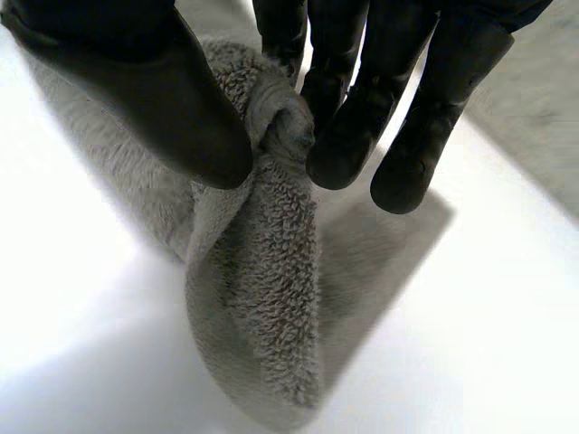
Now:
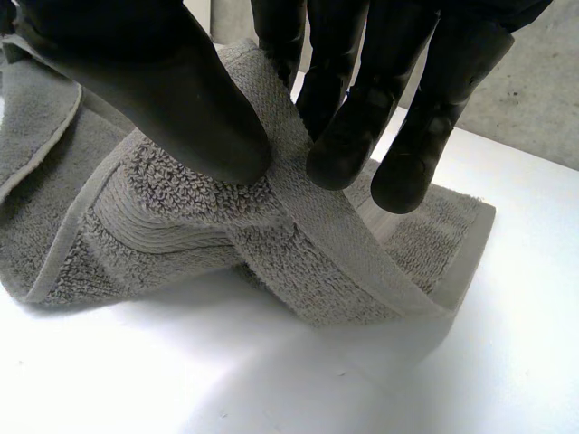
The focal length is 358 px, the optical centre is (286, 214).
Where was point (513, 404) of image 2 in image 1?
out of view
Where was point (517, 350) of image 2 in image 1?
[461, 416]
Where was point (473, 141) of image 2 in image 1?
[485, 148]
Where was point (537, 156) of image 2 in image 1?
[538, 186]
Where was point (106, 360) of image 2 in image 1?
[0, 337]
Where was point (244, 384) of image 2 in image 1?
[167, 405]
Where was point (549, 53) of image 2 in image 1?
out of view
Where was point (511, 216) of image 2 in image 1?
[497, 252]
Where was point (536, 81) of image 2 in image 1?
[575, 110]
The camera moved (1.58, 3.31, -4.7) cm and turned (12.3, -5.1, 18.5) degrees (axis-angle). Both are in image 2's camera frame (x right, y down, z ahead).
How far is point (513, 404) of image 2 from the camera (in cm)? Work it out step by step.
In image 1: out of view, so can't triangulate
Depth by eye: about 18.4 cm
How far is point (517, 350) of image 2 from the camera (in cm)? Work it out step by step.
In image 1: (461, 416)
Lens distortion: small
Without the rotation = (461, 416) rotated by (-12.3, 5.1, -18.5) degrees = (615, 458)
Disparity in y = 458 - 350 = 108 px
Pixels from centre = 458 - 214 = 244 px
Depth = (focal length * move down - pixels from centre * move ahead) / disparity = (358 * 3.31 - 244 * (-4.7)) / 108 = (1184.98 - (-1146.8)) / 108 = 2331.78 / 108 = 21.6 cm
